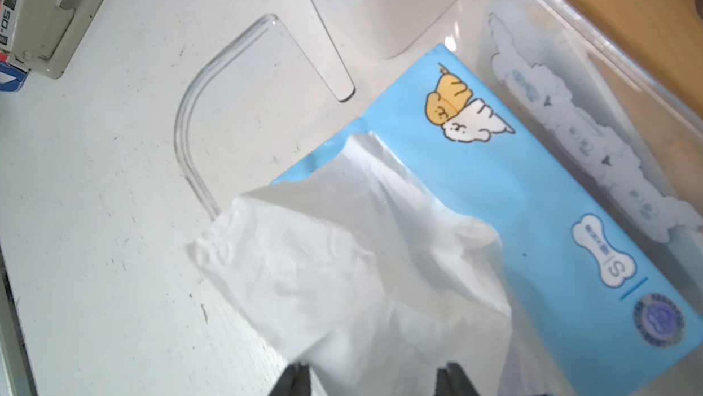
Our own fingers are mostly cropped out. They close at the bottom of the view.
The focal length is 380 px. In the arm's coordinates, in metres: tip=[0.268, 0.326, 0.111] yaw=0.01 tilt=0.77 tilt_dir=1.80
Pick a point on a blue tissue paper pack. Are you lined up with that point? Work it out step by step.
Blue tissue paper pack: at (617, 326)
Going straight down, the gripper lands at: (368, 384)
Gap right in the picture ≈ 0.072 m
Gap up in the picture ≈ 0.011 m
Picture right, in the arm's axes = (cos(yaw), sin(yaw)) = (cos(0.01), sin(0.01)) = (1.000, 0.010)
Picture up, in the arm's axes = (-sin(yaw), cos(yaw)) = (-0.010, 1.000)
Move = gap right * picture right + gap up * picture up = 0.072 * (1.000, 0.010) + 0.011 * (-0.010, 1.000) = (0.072, 0.012) m
New position = tip + move = (0.268, 0.326) + (0.072, 0.012) = (0.340, 0.338) m
Distance to move = sqrt(0.072^2 + 0.012^2) = 0.073 m
Lined up (within 0.02 m)? 0.073 >= 0.02, so no
